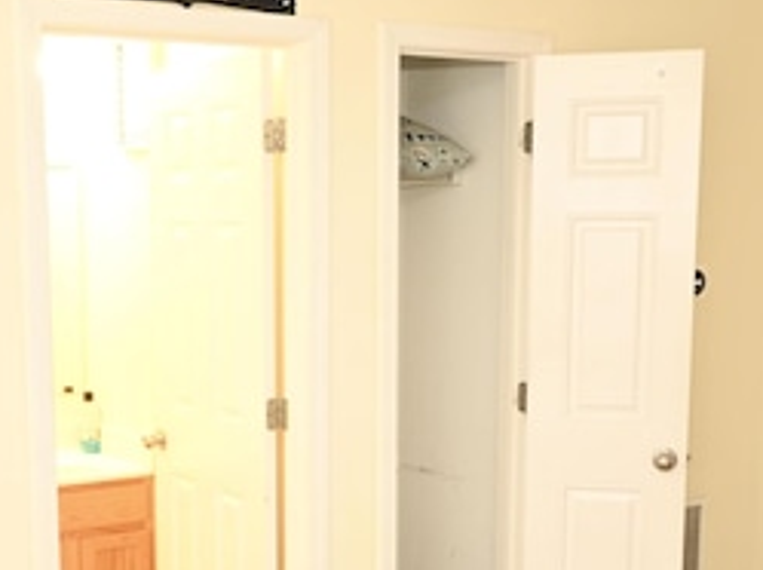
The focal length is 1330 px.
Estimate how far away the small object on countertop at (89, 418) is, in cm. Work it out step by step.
Edges: (90, 389), (90, 453)
True size ≈ 24.6 cm
Apparent size = 453 - 389 = 64 px
Distance from the camera = focal length · true size / apparent size = 1330 · 24.6 / 64 = 511.2 cm
